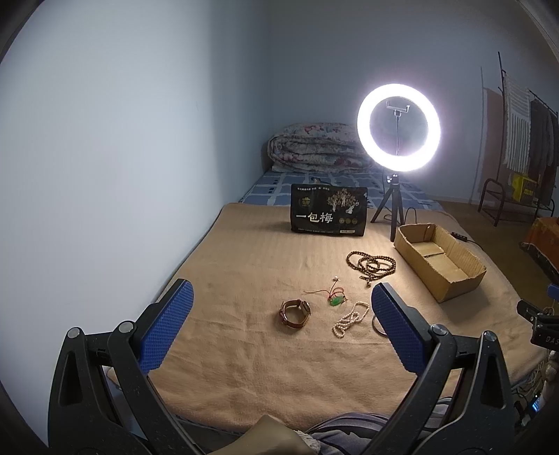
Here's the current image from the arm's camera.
The point at column 405, row 233 is farther from the camera than the point at column 198, row 391 by 32.2 centimeters.
From where the picture was taken, the point at column 362, row 237 is about 64.3 centimeters away.
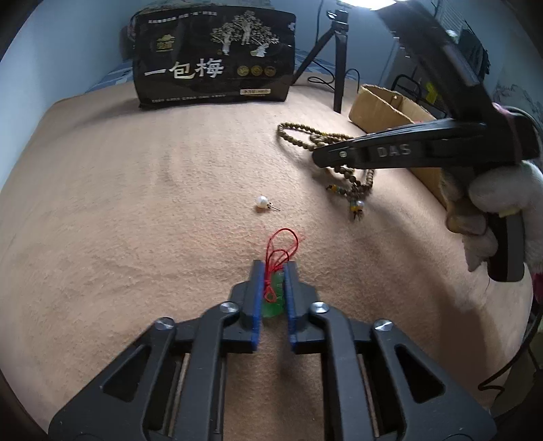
The point at column 293, row 113 is farther from the camera than the point at column 434, row 279 by 13.7 centimeters.
From where the picture was taken, the point at column 186, row 241 is about 13.1 centimeters away.
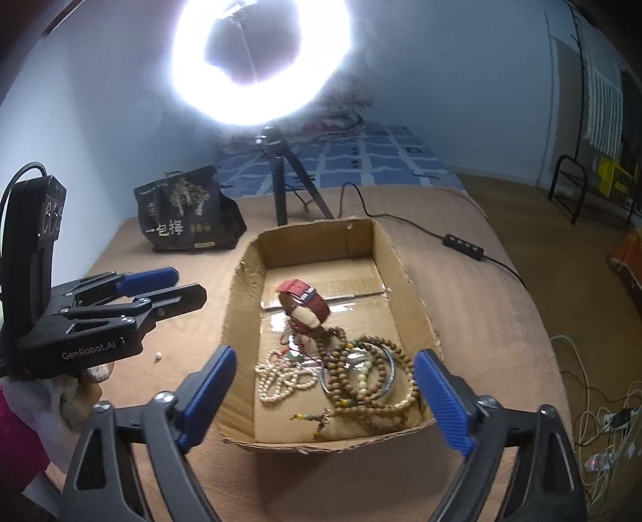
The point at column 233, row 196 is farther from the camera than the point at column 463, row 349 by 39.7 centimeters.
From where the picture was taken, the point at column 334, row 166 is about 72.3 centimeters away.
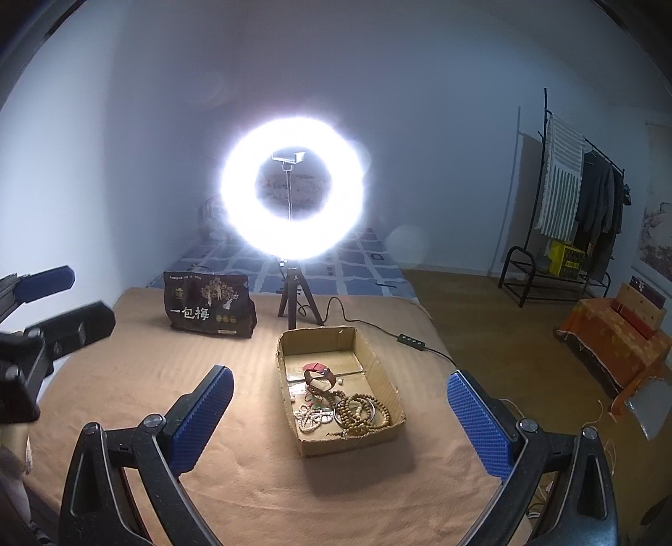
The point at column 524, row 222 is farther from the camera than the point at column 534, row 206 by 45.1 centimeters.
From where the picture was taken, the point at column 171, row 401 is about 38.3 centimeters away.
